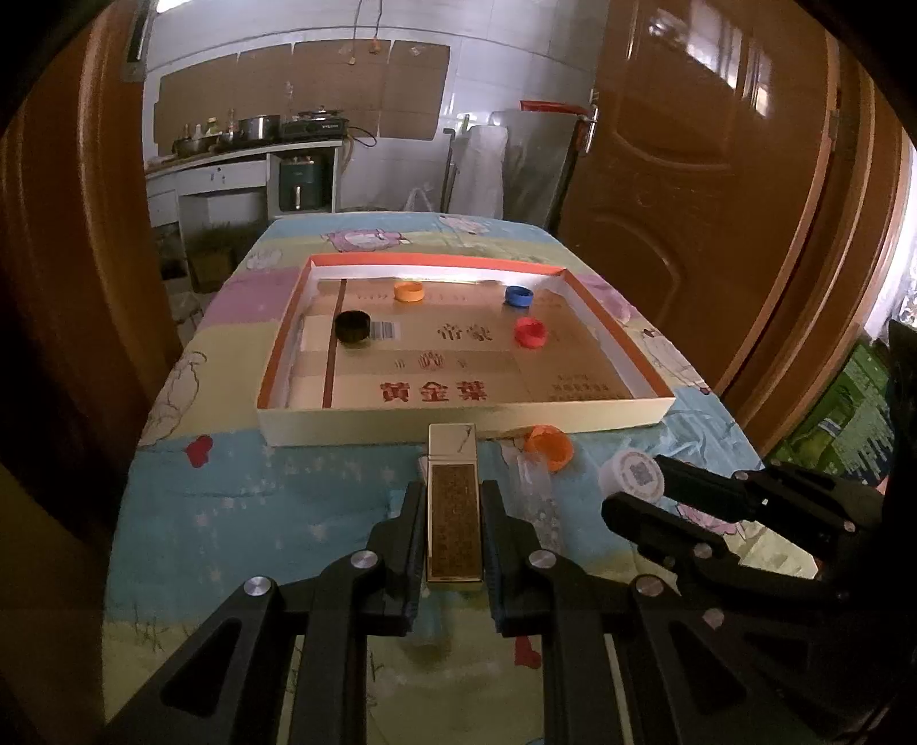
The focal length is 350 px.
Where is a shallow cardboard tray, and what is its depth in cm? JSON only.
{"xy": [458, 368], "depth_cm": 27.3}
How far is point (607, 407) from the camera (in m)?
0.23
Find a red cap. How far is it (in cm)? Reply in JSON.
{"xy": [531, 332], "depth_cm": 30.2}
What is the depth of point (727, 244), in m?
0.47
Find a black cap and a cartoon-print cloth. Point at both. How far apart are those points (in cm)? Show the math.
Black cap: at (351, 328), depth ≈ 26.7 cm
Cartoon-print cloth: at (275, 487), depth ≈ 17.7 cm
Difference across the image ≈ 10.9 cm
Depth difference = 26.7 - 17.7 = 9.0 cm
Straight-line distance = √(difference across the image² + depth difference²) = √(10.9² + 9.0²) = 14.1 cm
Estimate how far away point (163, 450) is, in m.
0.17
